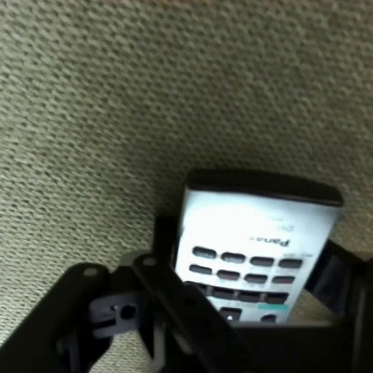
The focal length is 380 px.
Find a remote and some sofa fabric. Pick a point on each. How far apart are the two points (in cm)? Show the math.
Remote: pixel (259, 220), depth ≈ 13.3 cm
Sofa fabric: pixel (8, 129), depth ≈ 13.7 cm
Offset in the image plane ≈ 9.5 cm
Depth offset = 13.7 − 13.3 = 0.4 cm
Distance = √(offset in the image plane² + depth offset²) = √(9.5² + 0.4²) = 9.5 cm
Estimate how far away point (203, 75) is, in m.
0.14
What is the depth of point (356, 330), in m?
0.09
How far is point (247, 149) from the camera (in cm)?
15.2
